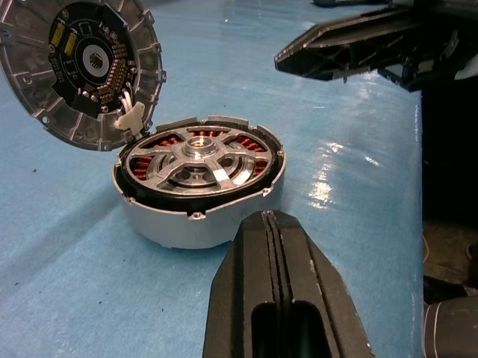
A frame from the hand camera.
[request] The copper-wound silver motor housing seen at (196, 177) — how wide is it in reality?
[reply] 9.0 centimetres
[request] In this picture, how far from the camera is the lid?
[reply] 14.2 centimetres
